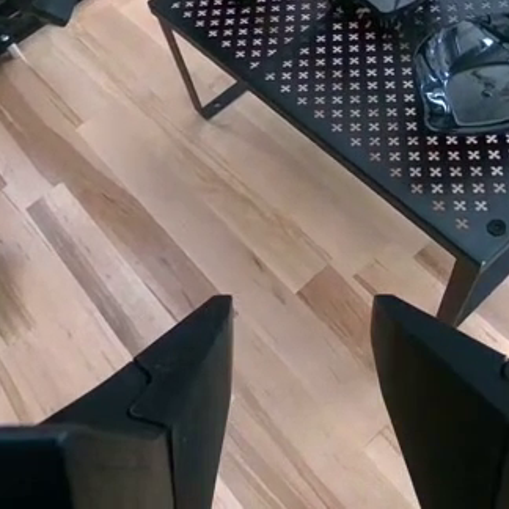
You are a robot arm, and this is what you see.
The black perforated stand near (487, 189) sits 21.5 centimeters from the gripper's fingertips.
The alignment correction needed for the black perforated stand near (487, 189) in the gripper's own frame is 11.6 centimeters to the right and 2.5 centimeters down.
